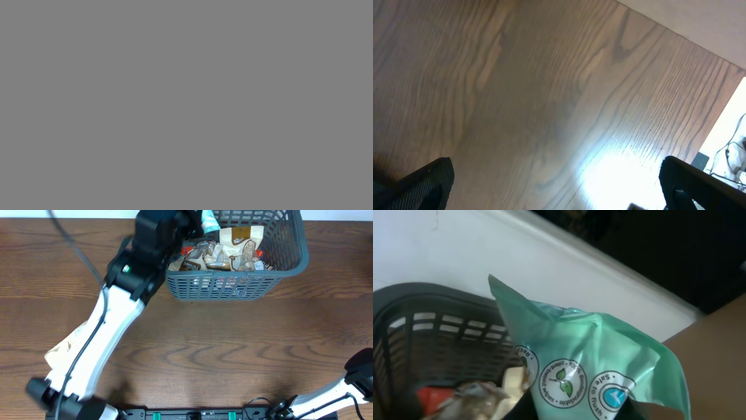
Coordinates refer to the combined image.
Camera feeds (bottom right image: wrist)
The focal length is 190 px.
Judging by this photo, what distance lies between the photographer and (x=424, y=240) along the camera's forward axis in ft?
1.027

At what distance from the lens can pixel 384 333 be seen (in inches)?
8.69

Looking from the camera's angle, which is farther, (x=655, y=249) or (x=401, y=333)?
(x=655, y=249)

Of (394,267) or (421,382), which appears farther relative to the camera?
(421,382)

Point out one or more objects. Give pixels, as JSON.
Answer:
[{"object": "green packet", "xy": [588, 355]}]

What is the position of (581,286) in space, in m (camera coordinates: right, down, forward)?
(0.053, -0.073, 0.478)

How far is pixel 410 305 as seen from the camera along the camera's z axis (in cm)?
23.6

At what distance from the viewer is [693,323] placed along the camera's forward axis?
2.509 ft

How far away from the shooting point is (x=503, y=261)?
0.375 metres

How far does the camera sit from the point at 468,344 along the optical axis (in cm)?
34.0

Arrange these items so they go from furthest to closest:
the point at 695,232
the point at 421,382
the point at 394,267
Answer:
the point at 695,232, the point at 421,382, the point at 394,267

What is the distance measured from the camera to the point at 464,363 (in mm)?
374

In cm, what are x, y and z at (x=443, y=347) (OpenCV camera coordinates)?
(-20.4, 5.6, 32.6)

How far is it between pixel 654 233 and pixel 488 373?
0.539 m

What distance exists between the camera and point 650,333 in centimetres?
76.6

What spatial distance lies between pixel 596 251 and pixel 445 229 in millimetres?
317

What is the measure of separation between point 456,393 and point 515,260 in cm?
29.2

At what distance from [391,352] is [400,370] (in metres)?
0.070
